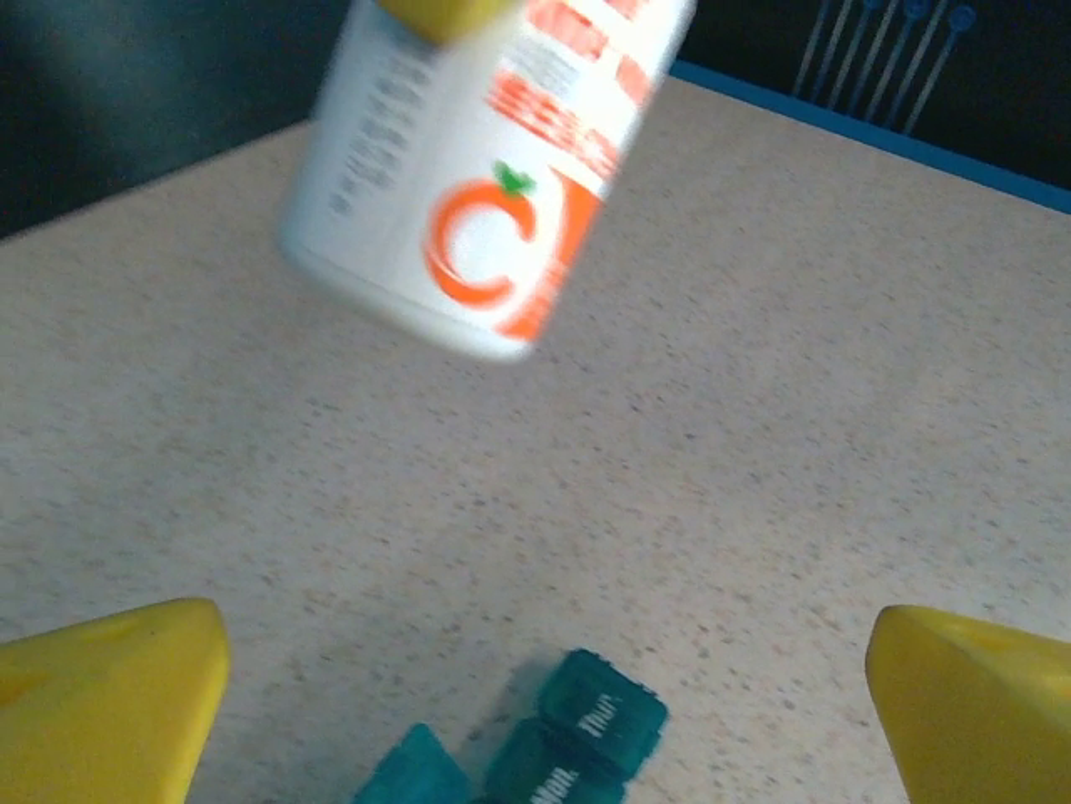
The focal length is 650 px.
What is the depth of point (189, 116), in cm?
46.3
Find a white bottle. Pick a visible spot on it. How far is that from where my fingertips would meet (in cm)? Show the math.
Where the fingertips would meet: at (544, 640), depth ≈ 9.3 cm
White bottle: at (462, 159), depth ≈ 8.3 cm
Ahead = object depth - fingertip depth = 8.3 - 9.3 = -1.0 cm
Right of the fingertips ≈ -1.1 cm
Down from the fingertips ≈ -6.5 cm
Straight-line distance = sqrt(ahead^2 + right^2 + down^2) = sqrt((-1.0)^2 + (-1.1)^2 + (-6.5)^2) = 6.7 cm
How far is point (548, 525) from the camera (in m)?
0.290
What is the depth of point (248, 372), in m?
0.344
